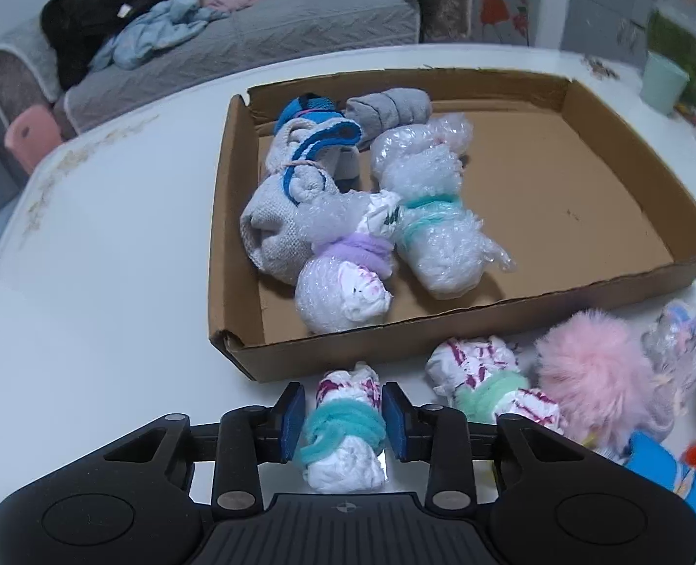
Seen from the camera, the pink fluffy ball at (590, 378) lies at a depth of 0.115 m.
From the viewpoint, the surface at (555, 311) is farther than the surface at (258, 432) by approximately 0.058 m.
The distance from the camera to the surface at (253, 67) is 0.853 m.
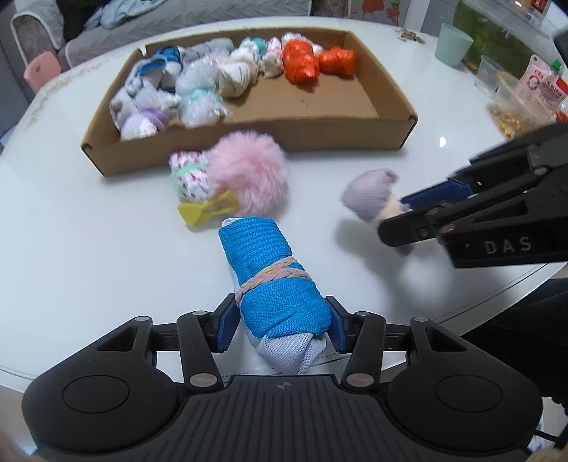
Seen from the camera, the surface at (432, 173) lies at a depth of 0.226 m.
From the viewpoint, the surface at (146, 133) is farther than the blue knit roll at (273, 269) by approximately 0.050 m.
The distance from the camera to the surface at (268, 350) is 0.117 m.
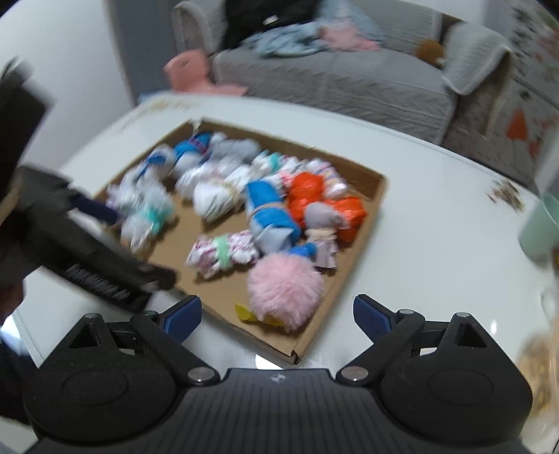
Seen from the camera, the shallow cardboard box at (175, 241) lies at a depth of 0.262 m.
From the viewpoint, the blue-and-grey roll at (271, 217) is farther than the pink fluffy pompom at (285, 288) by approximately 0.036 m.
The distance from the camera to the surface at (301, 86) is 0.891 m.
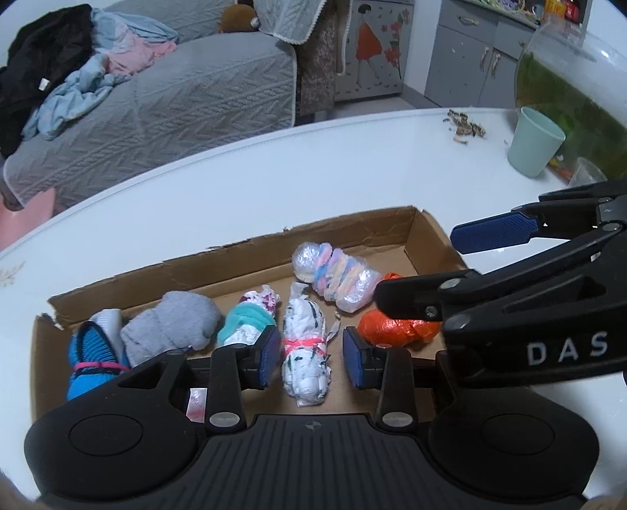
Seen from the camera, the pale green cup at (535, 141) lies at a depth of 0.266 m.
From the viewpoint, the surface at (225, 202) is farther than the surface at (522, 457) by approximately 0.219 m.
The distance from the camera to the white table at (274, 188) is 0.268 m.
